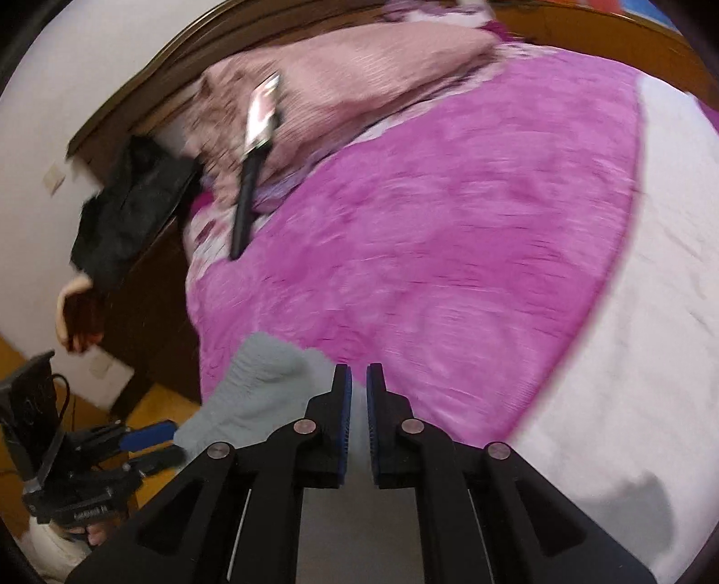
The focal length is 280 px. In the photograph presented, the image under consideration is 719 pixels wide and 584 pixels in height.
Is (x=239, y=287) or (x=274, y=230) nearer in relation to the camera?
(x=239, y=287)

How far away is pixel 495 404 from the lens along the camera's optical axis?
0.138m

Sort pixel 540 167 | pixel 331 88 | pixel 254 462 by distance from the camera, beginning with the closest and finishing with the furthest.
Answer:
1. pixel 254 462
2. pixel 540 167
3. pixel 331 88

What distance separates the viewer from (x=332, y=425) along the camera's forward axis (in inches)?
3.16

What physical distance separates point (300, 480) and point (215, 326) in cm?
23.9

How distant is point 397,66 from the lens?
0.421 m

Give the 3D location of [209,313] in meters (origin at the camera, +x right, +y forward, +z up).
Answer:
(-0.166, 0.277, -0.023)

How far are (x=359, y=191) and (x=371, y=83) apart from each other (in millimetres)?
262

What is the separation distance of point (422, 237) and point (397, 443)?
0.645 feet

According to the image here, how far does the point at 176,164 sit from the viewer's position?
56.8 cm

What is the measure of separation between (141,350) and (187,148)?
0.601 metres

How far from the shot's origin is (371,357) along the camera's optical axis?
186 mm

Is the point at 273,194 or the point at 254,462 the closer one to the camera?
the point at 254,462

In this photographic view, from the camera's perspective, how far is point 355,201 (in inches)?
12.51

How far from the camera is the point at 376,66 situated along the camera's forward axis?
0.408 m

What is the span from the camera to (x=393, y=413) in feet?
0.283

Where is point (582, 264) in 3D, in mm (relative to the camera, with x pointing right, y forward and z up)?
(174, 166, 23)

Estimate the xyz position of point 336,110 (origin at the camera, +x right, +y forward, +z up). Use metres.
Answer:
(-0.037, 0.388, 0.298)

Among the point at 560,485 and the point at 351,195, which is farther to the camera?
the point at 351,195

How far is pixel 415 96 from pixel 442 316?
53.1 centimetres

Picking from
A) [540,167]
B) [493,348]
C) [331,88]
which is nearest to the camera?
[493,348]

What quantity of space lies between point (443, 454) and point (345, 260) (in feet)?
0.705

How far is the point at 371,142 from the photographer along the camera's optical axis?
16.32 inches
